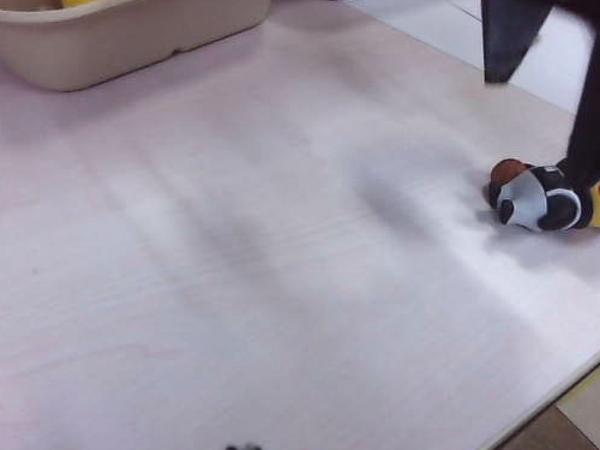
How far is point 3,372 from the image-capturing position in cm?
17.5

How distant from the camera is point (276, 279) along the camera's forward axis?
0.684 feet

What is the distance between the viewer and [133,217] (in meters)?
0.224

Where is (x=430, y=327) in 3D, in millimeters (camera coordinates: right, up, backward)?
(48, -38, -199)

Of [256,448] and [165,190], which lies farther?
[165,190]

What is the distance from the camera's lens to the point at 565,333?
202 mm

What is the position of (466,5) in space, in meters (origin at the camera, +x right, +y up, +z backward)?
(0.111, 0.146, -0.372)

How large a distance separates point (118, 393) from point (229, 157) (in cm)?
11.9

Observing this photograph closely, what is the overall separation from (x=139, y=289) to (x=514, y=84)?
0.773 ft

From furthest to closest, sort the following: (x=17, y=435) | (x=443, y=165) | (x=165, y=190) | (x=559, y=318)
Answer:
(x=443, y=165) → (x=165, y=190) → (x=559, y=318) → (x=17, y=435)

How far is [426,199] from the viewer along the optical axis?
0.244 m

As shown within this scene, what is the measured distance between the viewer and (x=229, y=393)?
176 millimetres

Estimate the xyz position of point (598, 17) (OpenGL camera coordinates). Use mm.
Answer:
(75, 52, -140)

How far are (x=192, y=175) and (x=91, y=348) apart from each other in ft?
0.296

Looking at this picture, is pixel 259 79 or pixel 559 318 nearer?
pixel 559 318

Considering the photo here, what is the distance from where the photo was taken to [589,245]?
0.764 feet

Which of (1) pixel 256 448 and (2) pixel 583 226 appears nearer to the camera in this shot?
(1) pixel 256 448

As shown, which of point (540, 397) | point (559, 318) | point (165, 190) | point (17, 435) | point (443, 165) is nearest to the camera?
point (17, 435)

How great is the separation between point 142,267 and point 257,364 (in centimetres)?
6.0

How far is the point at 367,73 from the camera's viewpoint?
308mm

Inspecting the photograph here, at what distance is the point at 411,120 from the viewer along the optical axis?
0.928 feet

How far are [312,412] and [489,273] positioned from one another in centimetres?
9.4

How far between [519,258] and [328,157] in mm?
96
